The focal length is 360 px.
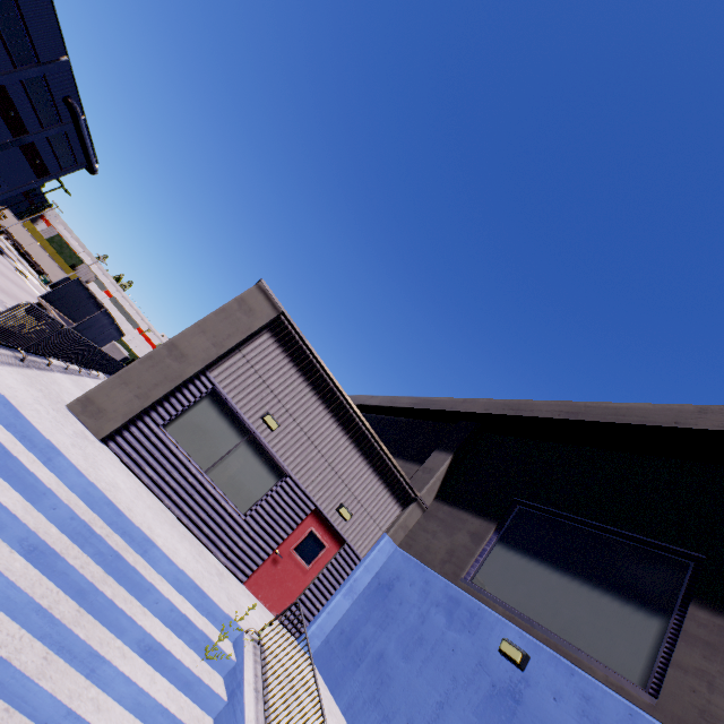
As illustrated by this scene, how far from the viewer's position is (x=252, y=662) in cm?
594

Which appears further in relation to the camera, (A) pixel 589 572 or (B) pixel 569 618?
(A) pixel 589 572

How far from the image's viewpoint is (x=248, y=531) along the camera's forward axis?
29.8 feet

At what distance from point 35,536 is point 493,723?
25.0 feet

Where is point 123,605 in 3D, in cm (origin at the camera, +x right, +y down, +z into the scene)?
(-319, 326, 485)

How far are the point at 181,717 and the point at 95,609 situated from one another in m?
1.76

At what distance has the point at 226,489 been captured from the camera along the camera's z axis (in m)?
9.04

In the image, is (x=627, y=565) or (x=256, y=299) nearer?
(x=627, y=565)

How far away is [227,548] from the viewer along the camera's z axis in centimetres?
884

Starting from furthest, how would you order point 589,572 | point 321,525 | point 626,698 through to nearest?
point 321,525
point 589,572
point 626,698

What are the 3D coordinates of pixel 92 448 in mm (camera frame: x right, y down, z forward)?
(-5069, 1626, 6801)

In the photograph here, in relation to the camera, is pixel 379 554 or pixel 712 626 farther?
pixel 379 554

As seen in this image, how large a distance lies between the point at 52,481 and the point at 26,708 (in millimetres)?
2543

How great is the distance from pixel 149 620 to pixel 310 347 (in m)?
6.48

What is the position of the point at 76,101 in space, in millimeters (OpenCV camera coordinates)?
(-28899, -26381, 36625)

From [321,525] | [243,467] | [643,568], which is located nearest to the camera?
[643,568]

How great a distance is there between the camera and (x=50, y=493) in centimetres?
487

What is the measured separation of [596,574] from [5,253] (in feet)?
198

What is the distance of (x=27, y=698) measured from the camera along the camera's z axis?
11.6 ft

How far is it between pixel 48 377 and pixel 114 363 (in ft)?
31.4

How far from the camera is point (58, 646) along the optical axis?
4.06 metres

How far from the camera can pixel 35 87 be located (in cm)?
3284

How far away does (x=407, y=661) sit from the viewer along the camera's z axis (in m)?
7.89
